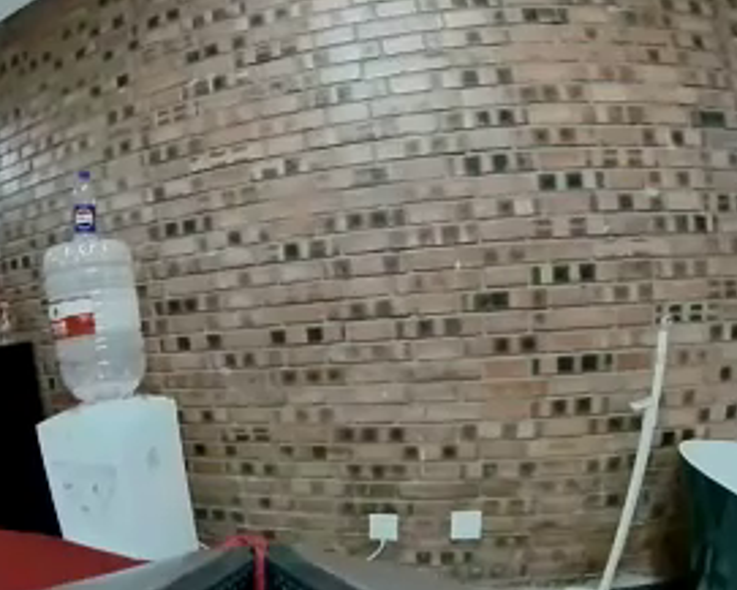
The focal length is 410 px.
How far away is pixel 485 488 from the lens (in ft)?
3.784

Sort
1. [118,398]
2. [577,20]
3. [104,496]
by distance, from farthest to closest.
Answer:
[577,20] > [118,398] > [104,496]

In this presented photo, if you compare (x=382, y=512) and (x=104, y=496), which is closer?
(x=104, y=496)

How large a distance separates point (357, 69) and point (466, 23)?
0.339m

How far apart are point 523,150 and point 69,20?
1.634 m

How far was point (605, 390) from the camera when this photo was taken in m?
1.125

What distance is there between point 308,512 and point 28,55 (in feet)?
6.647

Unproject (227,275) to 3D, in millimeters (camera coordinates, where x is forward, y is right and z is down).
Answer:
(1168, -414, -63)

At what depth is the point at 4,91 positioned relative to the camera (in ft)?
3.895

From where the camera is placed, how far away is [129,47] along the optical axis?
45.46 inches

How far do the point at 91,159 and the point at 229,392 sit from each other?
0.938m

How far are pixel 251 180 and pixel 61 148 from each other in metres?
0.764

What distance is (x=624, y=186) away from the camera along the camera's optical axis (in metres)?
1.104

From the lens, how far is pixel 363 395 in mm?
1162

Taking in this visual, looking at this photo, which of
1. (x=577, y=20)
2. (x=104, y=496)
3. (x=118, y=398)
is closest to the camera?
(x=104, y=496)

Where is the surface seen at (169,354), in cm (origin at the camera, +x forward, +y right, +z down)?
(119.0, -62.7, 18.4)

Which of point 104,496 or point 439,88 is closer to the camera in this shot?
point 104,496

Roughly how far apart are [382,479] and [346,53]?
1248 millimetres

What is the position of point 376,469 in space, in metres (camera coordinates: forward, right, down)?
(1.168, 0.039, 0.514)

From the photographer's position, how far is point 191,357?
1186mm

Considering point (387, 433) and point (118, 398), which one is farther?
point (387, 433)

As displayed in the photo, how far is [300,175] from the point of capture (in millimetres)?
1147

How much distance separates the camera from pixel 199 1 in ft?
3.738
